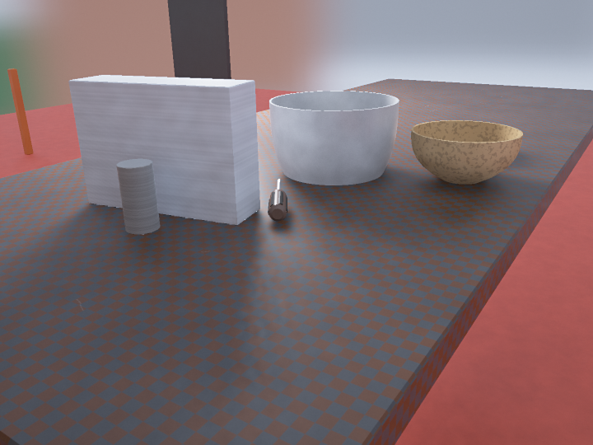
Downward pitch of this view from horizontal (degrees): 22
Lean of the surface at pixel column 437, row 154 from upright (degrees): 11
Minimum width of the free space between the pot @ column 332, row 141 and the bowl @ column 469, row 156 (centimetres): 1.7
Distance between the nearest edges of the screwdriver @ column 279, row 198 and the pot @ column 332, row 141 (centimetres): 2.6
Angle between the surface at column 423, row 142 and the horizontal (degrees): 87
